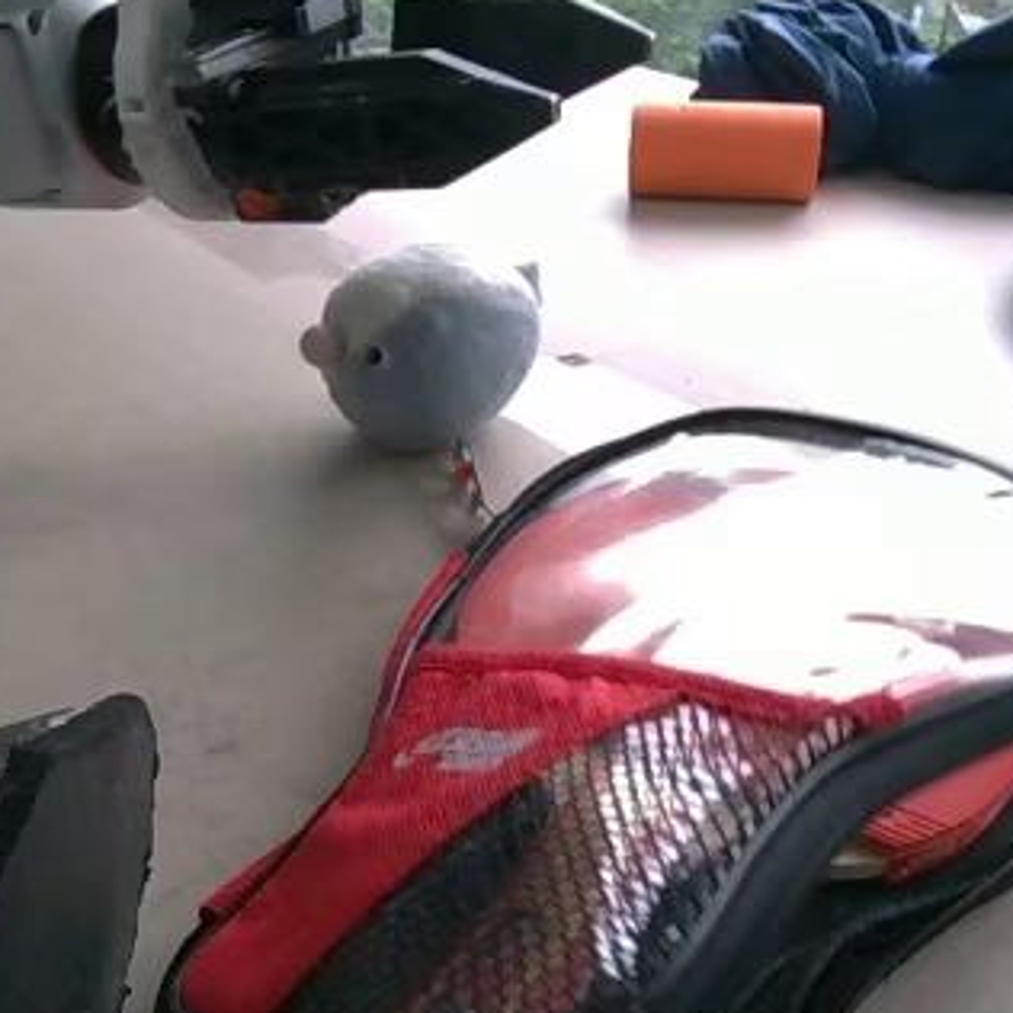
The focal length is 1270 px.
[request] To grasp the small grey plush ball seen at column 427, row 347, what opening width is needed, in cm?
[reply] 7.5
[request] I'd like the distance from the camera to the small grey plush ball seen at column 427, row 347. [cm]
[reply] 38.3
